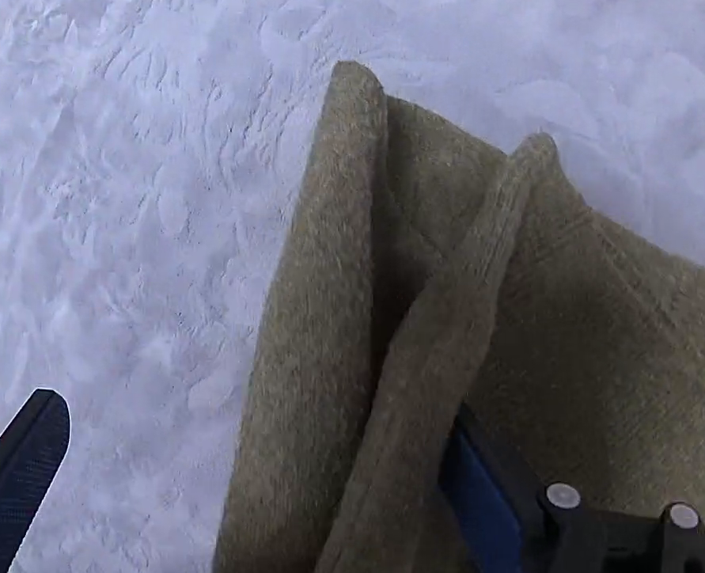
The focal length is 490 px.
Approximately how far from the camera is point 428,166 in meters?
0.14

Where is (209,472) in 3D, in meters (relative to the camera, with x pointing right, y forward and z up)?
(-0.061, 0.201, -0.084)

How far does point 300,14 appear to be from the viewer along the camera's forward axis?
17.4cm

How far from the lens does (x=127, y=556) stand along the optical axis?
22.2 cm

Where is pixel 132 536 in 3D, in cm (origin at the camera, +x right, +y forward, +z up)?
(-11.1, 22.1, -13.9)

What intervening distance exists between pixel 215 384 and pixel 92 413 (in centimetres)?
8.9

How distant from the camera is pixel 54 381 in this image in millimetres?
243

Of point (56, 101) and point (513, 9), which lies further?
point (56, 101)

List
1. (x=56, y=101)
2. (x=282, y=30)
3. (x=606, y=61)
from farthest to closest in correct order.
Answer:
(x=56, y=101) → (x=282, y=30) → (x=606, y=61)

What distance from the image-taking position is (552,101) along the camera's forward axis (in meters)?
0.14

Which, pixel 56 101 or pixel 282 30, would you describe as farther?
pixel 56 101

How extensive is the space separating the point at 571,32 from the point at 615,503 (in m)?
0.14

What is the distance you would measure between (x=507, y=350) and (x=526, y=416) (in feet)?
0.07

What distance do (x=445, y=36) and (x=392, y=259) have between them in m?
0.08

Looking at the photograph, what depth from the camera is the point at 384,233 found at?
5.29 inches

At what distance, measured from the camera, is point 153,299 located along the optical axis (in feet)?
0.69

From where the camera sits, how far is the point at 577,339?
132mm
